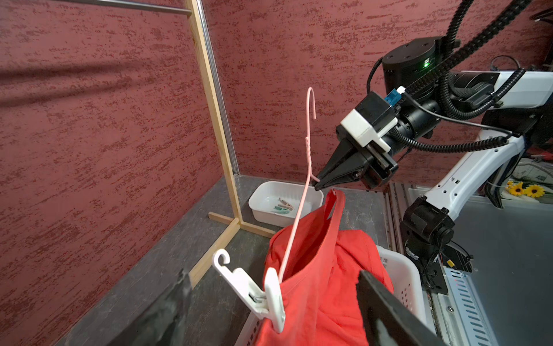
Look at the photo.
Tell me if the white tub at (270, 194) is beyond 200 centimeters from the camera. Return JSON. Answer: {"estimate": false}
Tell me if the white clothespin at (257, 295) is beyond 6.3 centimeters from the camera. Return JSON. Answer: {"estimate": true}
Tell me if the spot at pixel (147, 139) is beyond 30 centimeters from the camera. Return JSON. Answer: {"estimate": true}
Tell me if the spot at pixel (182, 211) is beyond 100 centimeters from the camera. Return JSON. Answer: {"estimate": false}
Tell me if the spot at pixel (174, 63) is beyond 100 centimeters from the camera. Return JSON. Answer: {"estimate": false}
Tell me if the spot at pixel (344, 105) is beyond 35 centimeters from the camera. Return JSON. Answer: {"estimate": true}
